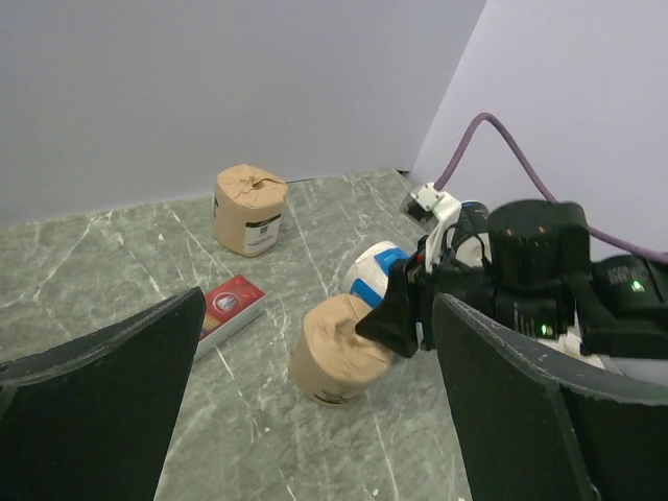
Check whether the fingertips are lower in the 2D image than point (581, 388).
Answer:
no
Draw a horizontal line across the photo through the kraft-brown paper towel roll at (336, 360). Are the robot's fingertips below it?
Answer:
no
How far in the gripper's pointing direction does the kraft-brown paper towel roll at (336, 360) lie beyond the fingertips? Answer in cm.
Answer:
11
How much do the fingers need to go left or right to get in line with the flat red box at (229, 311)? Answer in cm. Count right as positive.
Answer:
-13
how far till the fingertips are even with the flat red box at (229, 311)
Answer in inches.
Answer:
8
